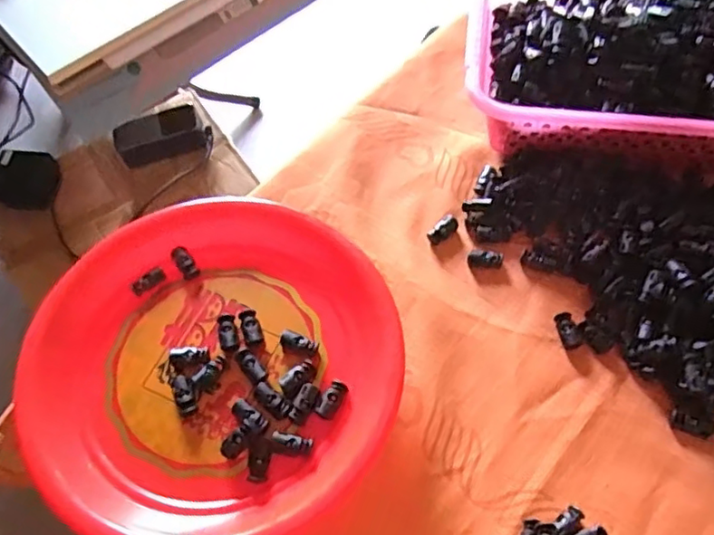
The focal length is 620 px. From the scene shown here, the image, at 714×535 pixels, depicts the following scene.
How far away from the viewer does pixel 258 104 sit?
1272 millimetres

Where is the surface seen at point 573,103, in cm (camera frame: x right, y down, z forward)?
(17.3, -13.1, 50.4)

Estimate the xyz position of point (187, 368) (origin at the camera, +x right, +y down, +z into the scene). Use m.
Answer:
(-0.120, 0.072, 0.430)

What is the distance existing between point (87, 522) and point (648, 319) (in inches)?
15.74

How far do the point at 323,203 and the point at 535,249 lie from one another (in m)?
0.177

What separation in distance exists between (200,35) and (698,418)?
2.261ft

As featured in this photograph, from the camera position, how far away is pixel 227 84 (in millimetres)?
1204

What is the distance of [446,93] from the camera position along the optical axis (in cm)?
59.6

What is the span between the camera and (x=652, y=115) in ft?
1.588

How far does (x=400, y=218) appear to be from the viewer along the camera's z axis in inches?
20.50

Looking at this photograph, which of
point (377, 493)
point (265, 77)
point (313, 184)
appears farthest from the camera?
point (265, 77)

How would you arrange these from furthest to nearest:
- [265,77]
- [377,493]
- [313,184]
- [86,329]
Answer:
1. [265,77]
2. [313,184]
3. [86,329]
4. [377,493]

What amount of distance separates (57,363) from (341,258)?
0.706ft

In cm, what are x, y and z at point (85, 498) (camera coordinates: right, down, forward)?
(-16.7, 14.3, 37.2)

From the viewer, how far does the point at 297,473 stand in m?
0.399

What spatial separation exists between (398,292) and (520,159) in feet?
0.529

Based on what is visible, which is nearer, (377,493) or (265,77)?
(377,493)

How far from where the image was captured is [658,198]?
1.640ft

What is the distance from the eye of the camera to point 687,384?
0.413 m

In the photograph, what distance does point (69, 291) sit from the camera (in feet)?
1.481

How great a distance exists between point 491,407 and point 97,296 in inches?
11.81

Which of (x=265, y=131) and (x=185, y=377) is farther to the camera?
(x=265, y=131)

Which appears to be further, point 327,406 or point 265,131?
point 265,131
